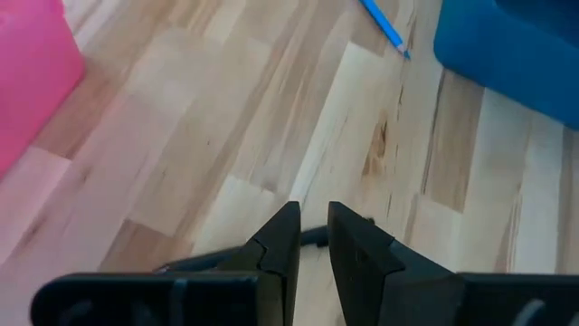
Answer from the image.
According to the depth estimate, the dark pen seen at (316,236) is 19.2 cm from the camera.
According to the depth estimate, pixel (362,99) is 23.3 cm from the camera.
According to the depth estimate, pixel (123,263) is 17.0 cm from the camera.
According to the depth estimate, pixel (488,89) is 26.4 cm from the camera.
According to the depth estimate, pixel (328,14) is 24.9 cm from the camera.
